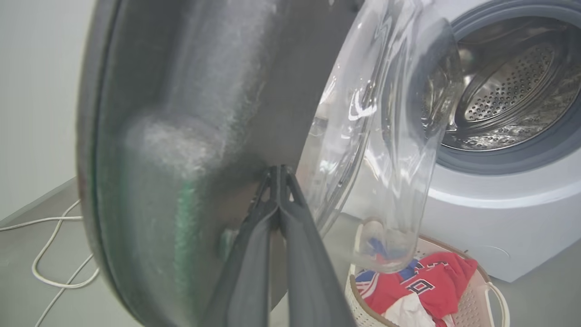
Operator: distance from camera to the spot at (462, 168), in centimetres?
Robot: Around 49.1 cm.
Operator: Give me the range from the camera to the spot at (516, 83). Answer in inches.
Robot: The depth is 23.5 in.
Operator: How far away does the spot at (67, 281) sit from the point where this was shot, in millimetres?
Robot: Estimated at 574 mm.
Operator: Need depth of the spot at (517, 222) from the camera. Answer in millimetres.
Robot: 482 mm, roughly.
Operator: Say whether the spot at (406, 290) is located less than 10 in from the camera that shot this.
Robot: no
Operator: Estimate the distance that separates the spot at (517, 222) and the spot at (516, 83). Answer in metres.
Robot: I'd say 0.400 m.
